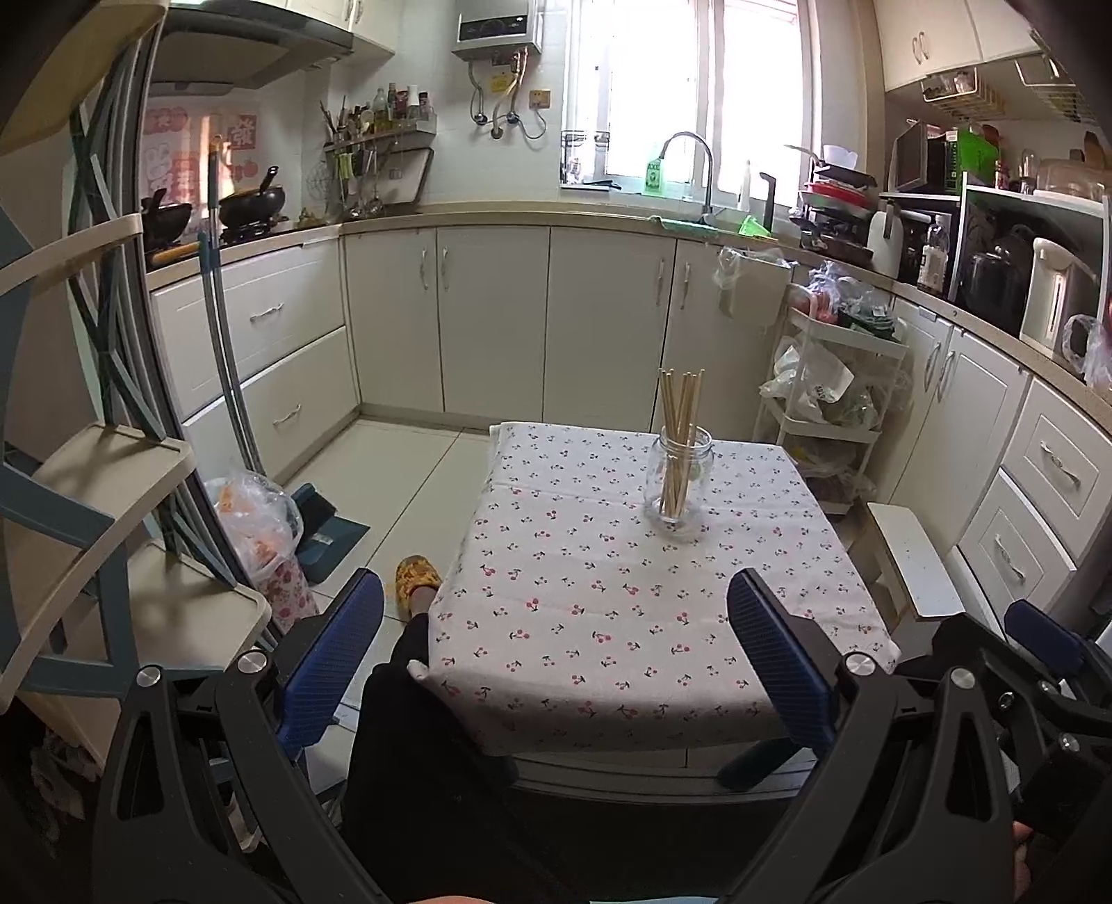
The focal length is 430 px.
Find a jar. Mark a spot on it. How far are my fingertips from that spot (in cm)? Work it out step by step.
Where the fingertips would meet: pixel (551, 563), depth ≈ 13.1 cm
Jar: pixel (677, 475), depth ≈ 52.5 cm
Forward = object depth - fingertip depth = 52.5 - 13.1 = 39.4 cm
Right of the fingertips ≈ 15.8 cm
Down from the fingertips ≈ -0.5 cm
Straight-line distance = √(forward² + right² + down²) = √(39.4² + 15.8² + (-0.5)²) = 42.5 cm
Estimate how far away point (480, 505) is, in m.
0.57
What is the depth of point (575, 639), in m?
0.40
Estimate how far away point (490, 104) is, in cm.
135.4
